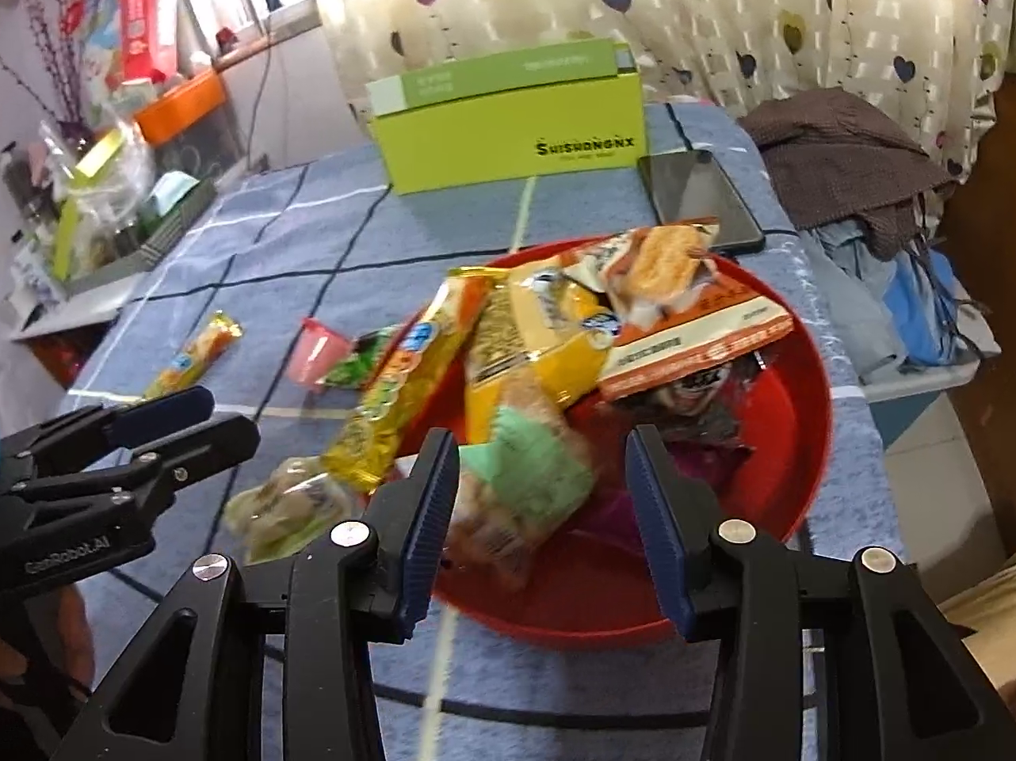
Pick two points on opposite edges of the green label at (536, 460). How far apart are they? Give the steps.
Real size ≈ 3.3 cm
Edges: (499, 501), (558, 437)
Size in the image = √((558 − 499)² + (501 − 437)²) = 87 px
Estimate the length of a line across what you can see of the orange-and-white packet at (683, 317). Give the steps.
Real size ≈ 6.6 cm
Edges: (654, 227), (701, 370)
Size in the image = √((701 − 654)² + (370 − 227)²) = 151 px
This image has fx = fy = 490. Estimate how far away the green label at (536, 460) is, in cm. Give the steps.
Distance from the camera = focal length × real size / size in the image = 490 × 3.3 / 87 = 18.6 cm
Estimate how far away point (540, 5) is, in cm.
64.5
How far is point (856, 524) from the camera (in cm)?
17.3
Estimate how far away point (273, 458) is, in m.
0.264
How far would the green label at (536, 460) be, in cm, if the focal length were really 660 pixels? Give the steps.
Distance from the camera = focal length × real size / size in the image = 660 × 3.3 / 87 = 25.0 cm
